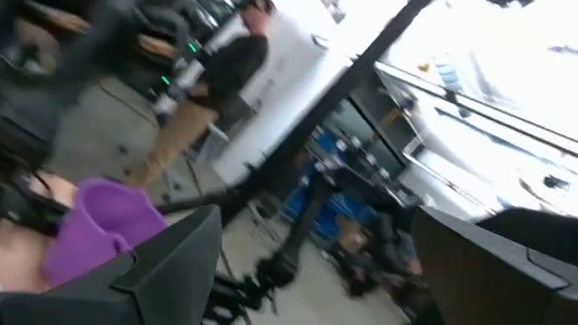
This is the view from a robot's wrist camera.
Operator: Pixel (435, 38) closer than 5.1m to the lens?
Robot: yes
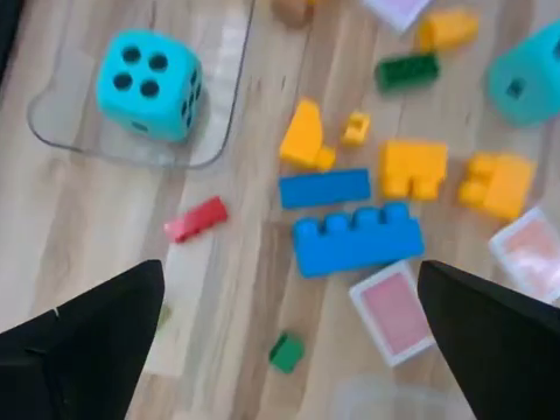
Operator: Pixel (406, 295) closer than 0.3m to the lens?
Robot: no
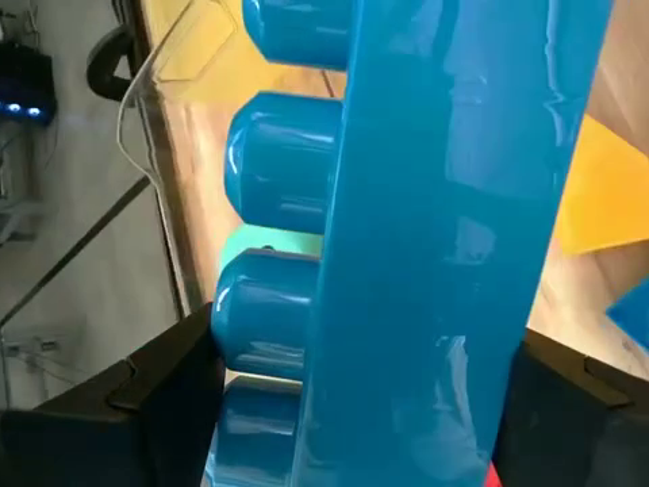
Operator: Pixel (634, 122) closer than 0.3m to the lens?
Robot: yes
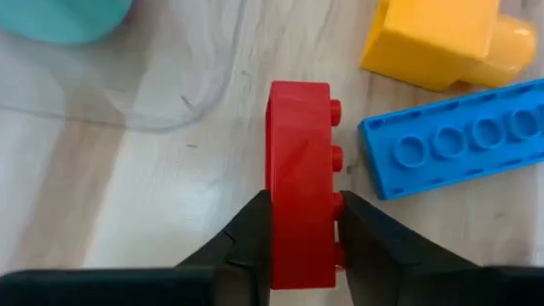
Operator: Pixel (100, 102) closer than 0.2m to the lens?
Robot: yes
